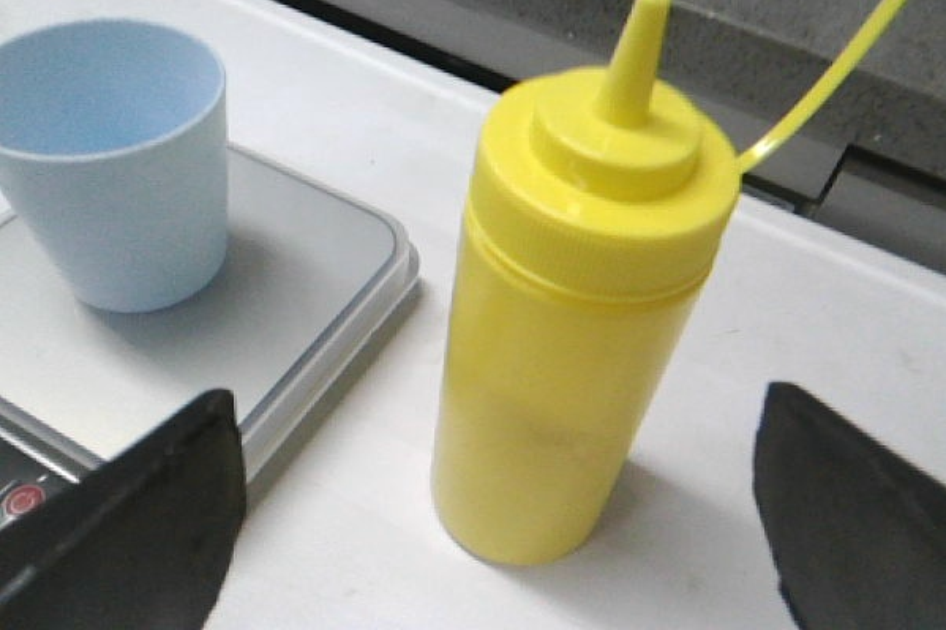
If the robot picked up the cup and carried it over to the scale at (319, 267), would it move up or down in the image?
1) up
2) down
2
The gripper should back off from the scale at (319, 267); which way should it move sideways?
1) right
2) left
1
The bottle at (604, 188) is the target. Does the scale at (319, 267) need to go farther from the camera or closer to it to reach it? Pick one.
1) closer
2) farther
1
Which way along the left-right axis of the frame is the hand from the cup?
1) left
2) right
2
